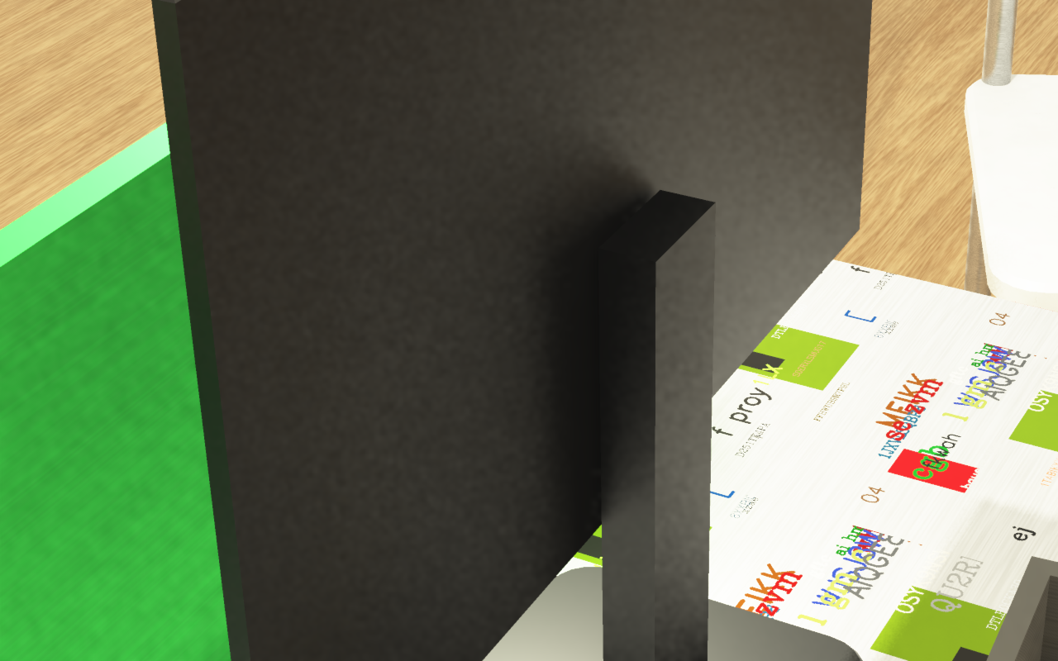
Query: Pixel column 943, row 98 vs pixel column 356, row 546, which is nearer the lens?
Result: Pixel column 356, row 546
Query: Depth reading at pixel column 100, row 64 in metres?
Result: 3.399 meters
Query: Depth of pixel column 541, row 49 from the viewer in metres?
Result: 0.804 meters
